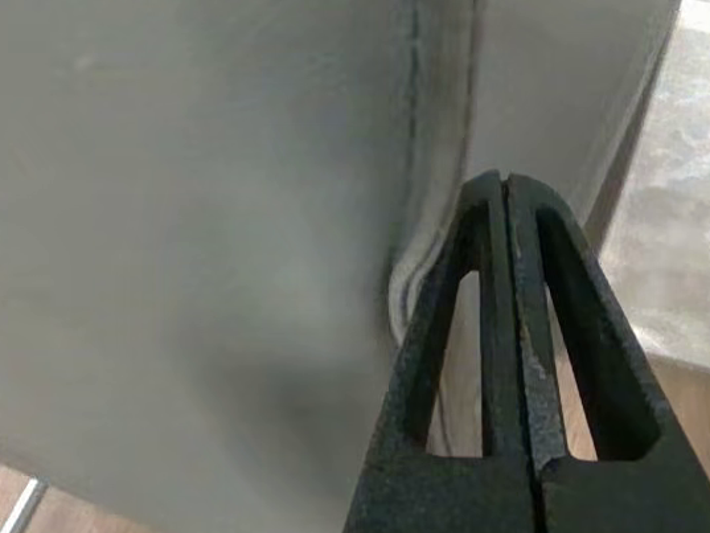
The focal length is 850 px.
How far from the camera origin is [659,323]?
0.885 m

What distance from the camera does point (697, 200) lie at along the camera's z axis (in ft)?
3.186

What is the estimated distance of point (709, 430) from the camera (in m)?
0.820

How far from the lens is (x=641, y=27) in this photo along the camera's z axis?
11.78 inches

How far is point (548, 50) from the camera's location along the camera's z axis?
296mm

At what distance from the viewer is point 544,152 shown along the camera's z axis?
0.273 metres

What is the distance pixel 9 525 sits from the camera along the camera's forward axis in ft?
2.557

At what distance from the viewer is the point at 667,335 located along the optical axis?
2.876ft

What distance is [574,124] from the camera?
278 mm
